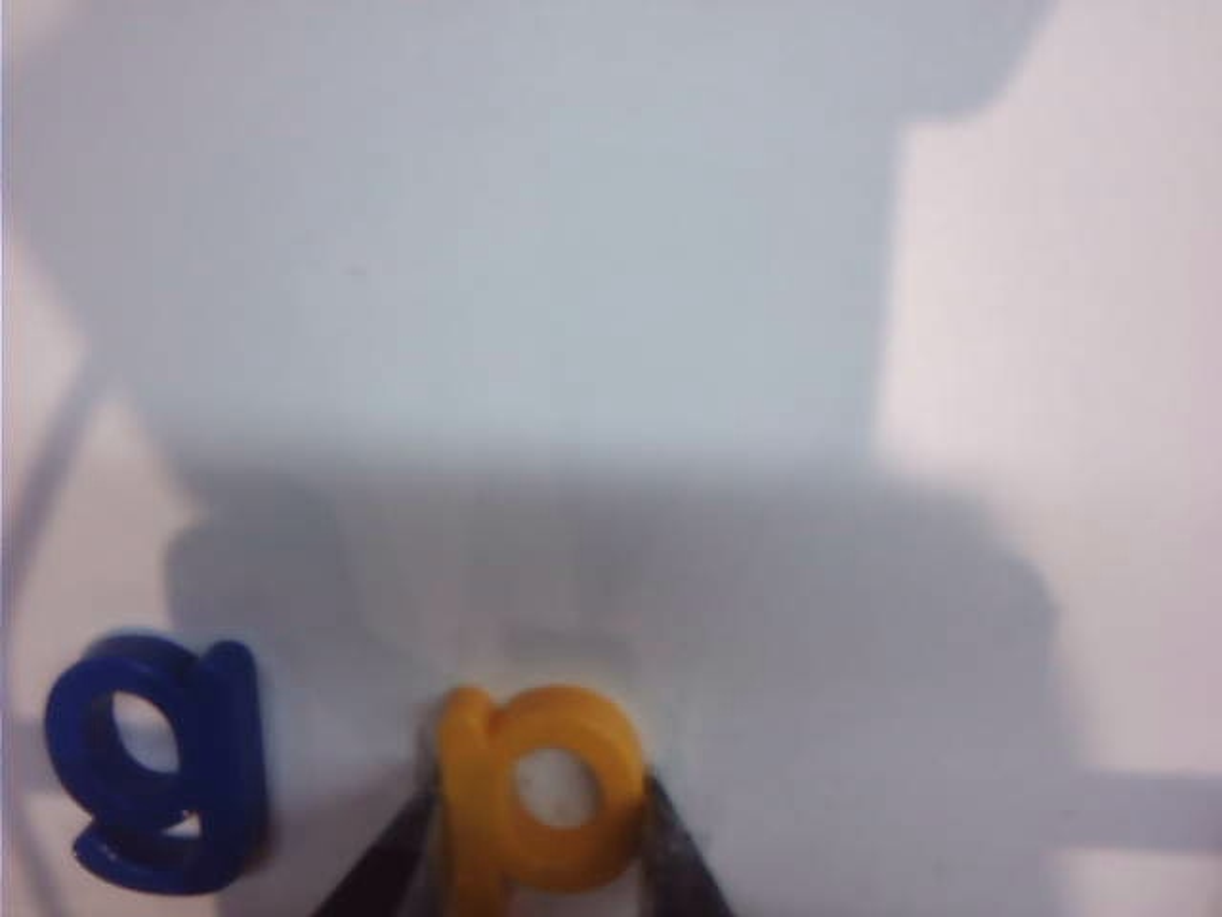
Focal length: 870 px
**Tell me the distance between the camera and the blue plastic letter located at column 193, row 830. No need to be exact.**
Approx. 102 mm

